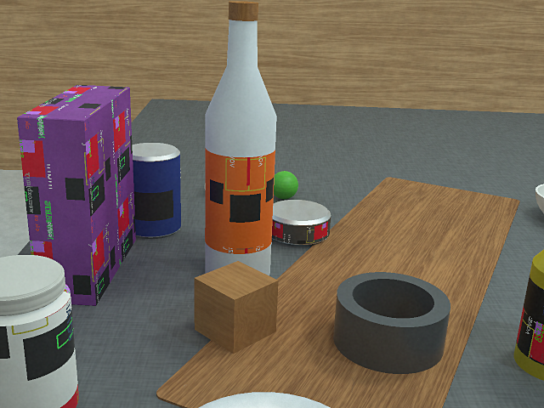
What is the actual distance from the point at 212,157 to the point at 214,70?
2967 millimetres

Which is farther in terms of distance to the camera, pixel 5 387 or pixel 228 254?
pixel 228 254

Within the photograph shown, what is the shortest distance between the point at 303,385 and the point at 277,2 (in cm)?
314.8

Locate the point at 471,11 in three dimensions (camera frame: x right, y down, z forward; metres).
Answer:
(1.091, -1.054, 3.539)

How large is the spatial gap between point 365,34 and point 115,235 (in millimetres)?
3056

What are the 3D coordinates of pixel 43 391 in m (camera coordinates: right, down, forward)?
(-0.167, 0.137, 0.472)

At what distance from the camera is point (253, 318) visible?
1.971ft

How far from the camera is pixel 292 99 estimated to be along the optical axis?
364.4 centimetres

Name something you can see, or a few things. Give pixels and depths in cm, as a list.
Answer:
- bottle (240,154): 66.6 cm

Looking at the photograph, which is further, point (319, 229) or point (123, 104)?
point (319, 229)

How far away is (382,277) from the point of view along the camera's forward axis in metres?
0.644

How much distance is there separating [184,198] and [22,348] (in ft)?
1.761

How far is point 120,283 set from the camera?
2.352 ft

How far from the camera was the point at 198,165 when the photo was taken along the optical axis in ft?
3.721

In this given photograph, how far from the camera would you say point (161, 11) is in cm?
342.6

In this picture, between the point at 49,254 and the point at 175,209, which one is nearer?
the point at 49,254

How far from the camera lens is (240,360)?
1.916 feet

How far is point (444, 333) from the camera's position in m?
0.588
